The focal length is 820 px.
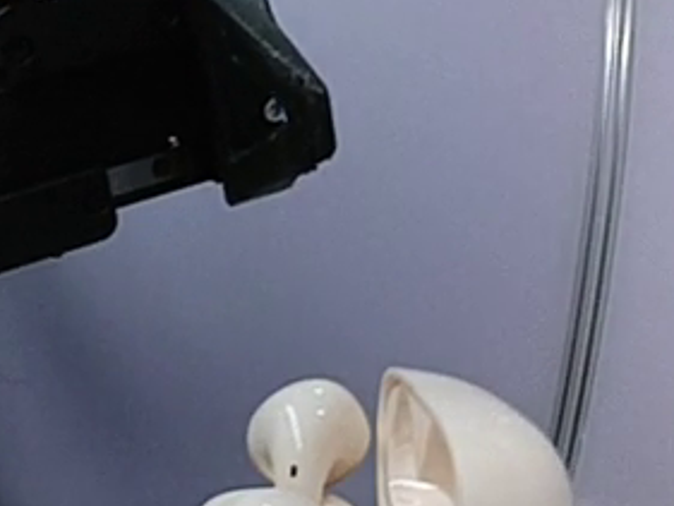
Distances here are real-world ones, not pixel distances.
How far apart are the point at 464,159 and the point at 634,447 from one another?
388 mm

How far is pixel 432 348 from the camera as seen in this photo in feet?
2.985

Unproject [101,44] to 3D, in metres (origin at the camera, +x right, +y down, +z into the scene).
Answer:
(-0.061, -0.055, 0.203)

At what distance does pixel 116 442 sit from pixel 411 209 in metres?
0.394

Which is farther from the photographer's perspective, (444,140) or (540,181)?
(540,181)

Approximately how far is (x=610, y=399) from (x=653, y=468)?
4.44 inches

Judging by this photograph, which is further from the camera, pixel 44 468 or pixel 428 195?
pixel 428 195

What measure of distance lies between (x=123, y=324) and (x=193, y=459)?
0.163 meters

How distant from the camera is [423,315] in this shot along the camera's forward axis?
89.8 centimetres

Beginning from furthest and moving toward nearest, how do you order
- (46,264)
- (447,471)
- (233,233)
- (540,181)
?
(540,181) → (233,233) → (46,264) → (447,471)

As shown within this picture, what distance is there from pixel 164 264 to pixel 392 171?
0.848 ft

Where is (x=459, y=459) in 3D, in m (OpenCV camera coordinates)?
(0.014, 0.023, 0.087)

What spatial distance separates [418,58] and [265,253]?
0.264 metres

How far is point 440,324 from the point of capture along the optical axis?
2.981ft

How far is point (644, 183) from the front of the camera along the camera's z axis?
910mm

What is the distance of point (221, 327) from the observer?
2.666 ft

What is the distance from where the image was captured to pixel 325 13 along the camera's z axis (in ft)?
2.639

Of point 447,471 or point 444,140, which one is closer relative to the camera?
point 447,471

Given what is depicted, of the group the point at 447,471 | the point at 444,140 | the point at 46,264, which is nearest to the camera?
the point at 447,471

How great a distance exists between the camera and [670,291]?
2.818ft

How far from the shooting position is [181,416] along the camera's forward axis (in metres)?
0.809

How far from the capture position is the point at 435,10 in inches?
33.49

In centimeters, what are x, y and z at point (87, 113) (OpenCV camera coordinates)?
(-6.8, -3.8, 21.4)
